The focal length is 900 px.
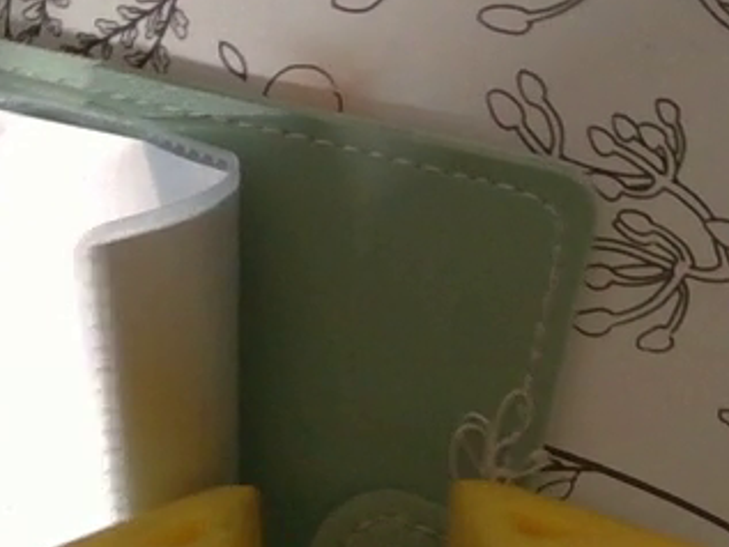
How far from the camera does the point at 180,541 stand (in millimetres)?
81

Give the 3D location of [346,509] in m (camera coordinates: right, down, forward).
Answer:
(-0.002, 0.026, 0.102)

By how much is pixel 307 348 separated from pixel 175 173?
0.94 inches

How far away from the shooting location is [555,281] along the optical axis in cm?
9.6

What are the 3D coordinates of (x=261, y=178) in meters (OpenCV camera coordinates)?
(-0.011, -0.011, 0.098)

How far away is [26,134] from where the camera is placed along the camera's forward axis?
0.323 feet

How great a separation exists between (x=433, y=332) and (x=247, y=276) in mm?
21

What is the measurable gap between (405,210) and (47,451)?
50 mm

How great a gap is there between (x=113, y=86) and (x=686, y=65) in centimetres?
6.3

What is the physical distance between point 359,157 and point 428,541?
0.139ft

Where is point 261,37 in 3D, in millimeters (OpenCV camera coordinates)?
(-12, -26, 98)

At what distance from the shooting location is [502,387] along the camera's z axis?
3.87 inches

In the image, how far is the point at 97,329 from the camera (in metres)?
0.086

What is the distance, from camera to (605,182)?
0.309 feet

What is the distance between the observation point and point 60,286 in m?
0.100

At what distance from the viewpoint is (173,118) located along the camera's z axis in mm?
100

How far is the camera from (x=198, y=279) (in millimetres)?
90

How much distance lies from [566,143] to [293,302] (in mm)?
34
